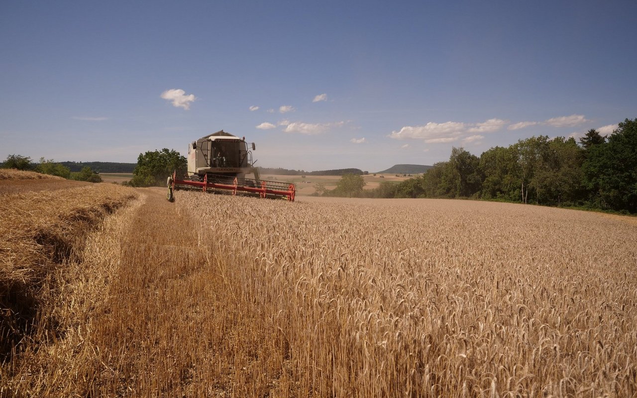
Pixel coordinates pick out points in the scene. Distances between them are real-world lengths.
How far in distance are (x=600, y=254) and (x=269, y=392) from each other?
733cm

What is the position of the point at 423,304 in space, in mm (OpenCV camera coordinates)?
(873, 877, 2561)

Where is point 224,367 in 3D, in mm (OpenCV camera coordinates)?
(-872, 1557, 2842)

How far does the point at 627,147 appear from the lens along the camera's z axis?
35844mm

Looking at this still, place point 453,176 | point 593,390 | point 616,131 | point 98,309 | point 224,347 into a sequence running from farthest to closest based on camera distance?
1. point 453,176
2. point 616,131
3. point 98,309
4. point 224,347
5. point 593,390

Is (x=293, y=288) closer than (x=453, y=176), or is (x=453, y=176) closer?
(x=293, y=288)

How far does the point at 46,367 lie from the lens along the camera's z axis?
276cm

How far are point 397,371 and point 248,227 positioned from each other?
4.40 meters

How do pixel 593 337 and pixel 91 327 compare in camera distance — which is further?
pixel 91 327

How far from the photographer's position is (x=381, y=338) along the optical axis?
221cm

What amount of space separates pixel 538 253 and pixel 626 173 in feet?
142

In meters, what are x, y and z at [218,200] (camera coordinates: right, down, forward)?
(-4.14, 0.07, 12.70)

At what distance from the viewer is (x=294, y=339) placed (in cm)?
312

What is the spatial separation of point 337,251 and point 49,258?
15.6 feet

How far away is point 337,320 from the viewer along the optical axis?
8.90ft

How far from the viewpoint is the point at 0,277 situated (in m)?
3.67

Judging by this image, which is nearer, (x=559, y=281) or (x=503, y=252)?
(x=559, y=281)

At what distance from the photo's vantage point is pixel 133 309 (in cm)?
374

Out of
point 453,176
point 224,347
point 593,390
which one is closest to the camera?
point 593,390

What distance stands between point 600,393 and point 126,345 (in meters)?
3.77

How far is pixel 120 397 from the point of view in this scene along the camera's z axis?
2.53 metres

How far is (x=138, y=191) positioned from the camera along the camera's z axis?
32.3 metres

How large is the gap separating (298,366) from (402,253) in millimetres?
2506
